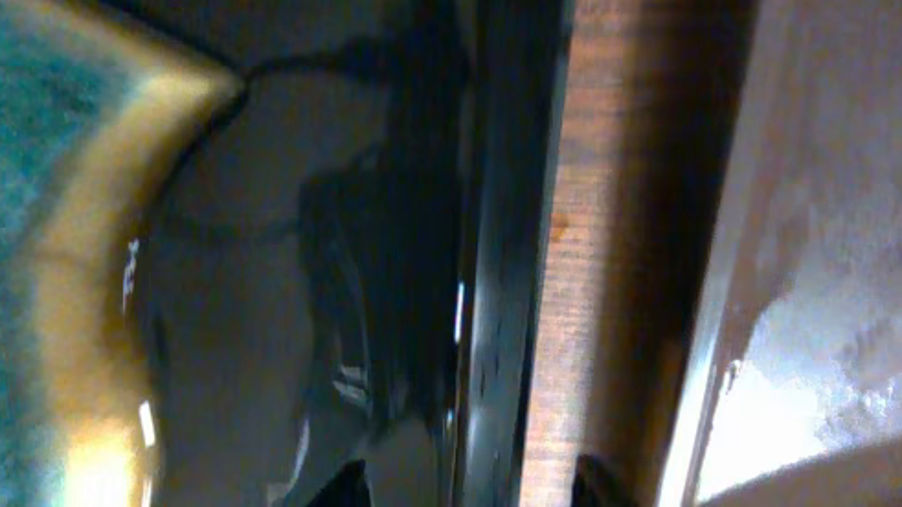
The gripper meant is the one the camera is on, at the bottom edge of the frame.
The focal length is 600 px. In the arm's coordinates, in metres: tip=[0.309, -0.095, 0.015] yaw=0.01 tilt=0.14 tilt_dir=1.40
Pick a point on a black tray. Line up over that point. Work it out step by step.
Black tray: at (348, 225)
Going straight down, the gripper lands at: (470, 416)
Error right in the image ≈ -0.021 m
Error up in the image ≈ 0.038 m
Image right, in the arm's axes = (cos(yaw), sin(yaw)) = (cos(0.01), sin(0.01)) = (1.000, 0.010)
Image up, in the arm's axes = (-sin(yaw), cos(yaw)) = (-0.010, 1.000)
Move = error right × image right + error up × image up = -0.021 × (1.000, 0.010) + 0.038 × (-0.010, 1.000) = (-0.021, 0.038) m
Target = tip + move = (0.309, -0.095) + (-0.021, 0.038) = (0.288, -0.057) m
Length of the move = √((-0.021)² + 0.038²) = 0.043 m
Lined up before moving (within 0.02 m)? 0.043 ≥ 0.02, so no
